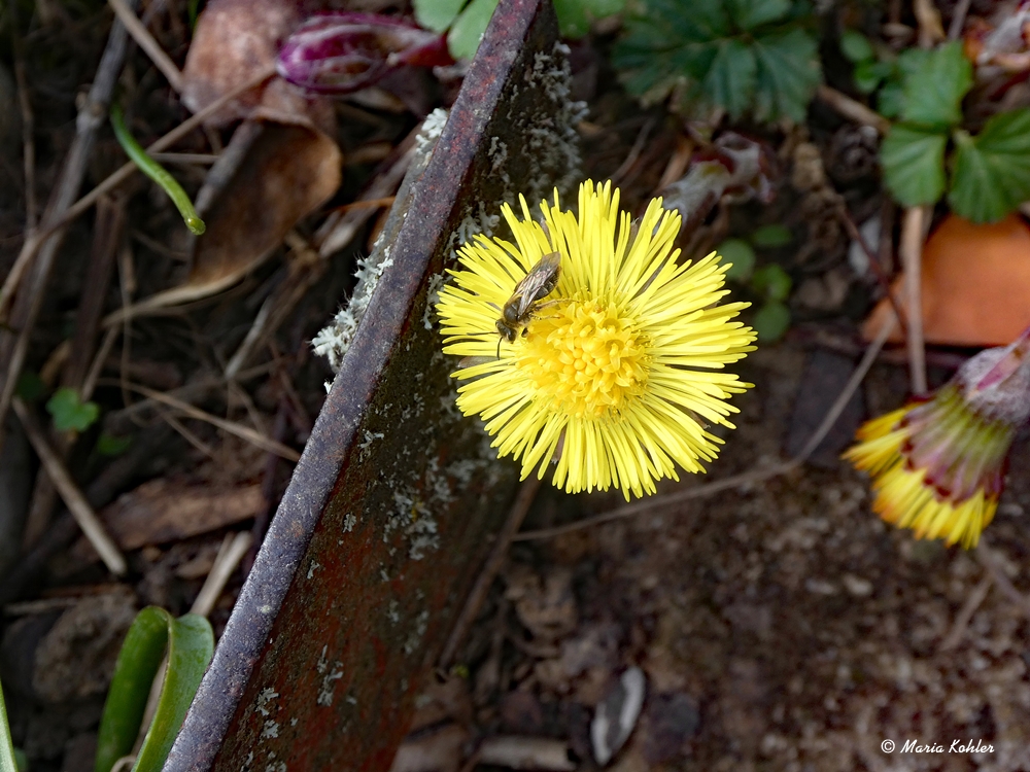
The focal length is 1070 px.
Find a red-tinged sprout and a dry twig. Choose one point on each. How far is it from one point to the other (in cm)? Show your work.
Red-tinged sprout: at (354, 51), depth ≈ 11.3 cm
Dry twig: at (213, 420), depth ≈ 12.6 cm
Difference in the image plane ≈ 4.3 cm
Depth difference = 12.6 - 11.3 = 1.3 cm
Straight-line distance = √(difference in the image plane² + depth difference²) = √(4.3² + 1.3²) = 4.5 cm
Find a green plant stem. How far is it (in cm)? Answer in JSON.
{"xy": [156, 172], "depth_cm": 11.1}
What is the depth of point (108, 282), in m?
0.128
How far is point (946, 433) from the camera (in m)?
0.107
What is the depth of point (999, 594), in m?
0.116
